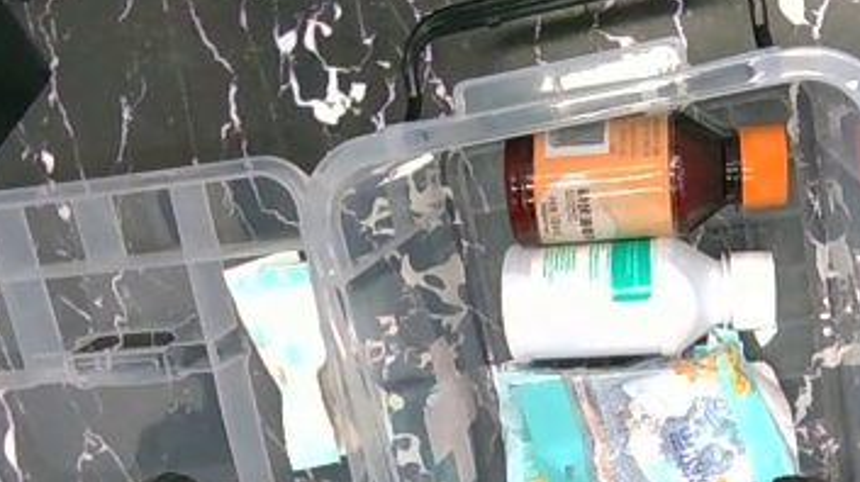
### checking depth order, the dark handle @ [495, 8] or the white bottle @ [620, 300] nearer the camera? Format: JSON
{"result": "dark handle"}

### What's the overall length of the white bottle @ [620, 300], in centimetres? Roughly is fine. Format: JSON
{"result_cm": 10}

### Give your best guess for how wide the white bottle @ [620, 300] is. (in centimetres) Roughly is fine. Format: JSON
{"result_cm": 4}

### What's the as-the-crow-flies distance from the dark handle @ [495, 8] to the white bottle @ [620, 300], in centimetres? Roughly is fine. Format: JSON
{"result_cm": 11}

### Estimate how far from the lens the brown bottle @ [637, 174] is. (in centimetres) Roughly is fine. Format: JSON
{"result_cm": 33}

